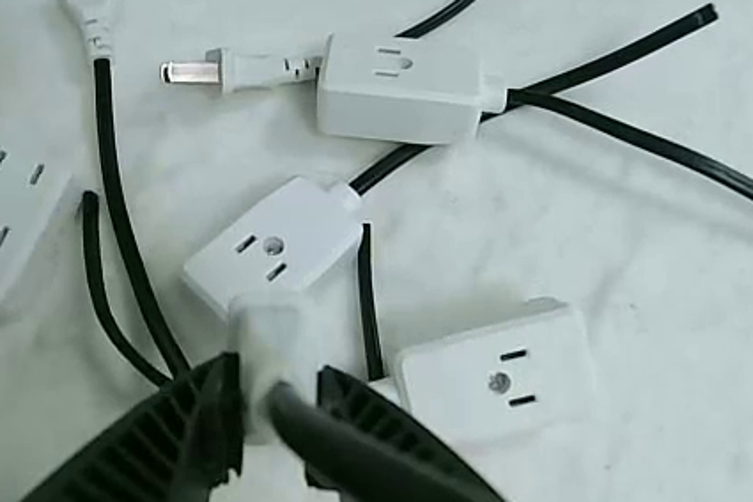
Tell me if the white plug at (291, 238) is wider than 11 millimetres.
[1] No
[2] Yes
[2] Yes
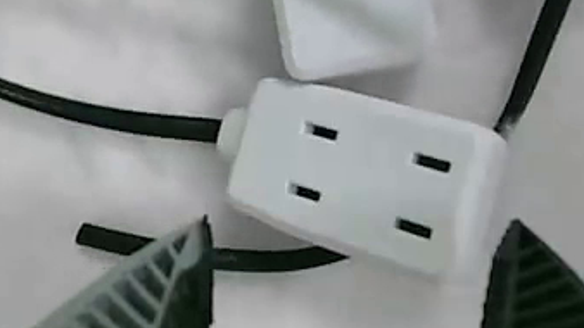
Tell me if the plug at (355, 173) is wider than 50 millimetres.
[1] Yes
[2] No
[2] No
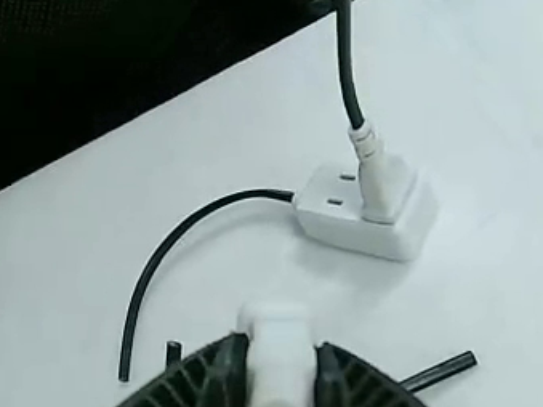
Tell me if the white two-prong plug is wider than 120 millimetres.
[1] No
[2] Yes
[1] No
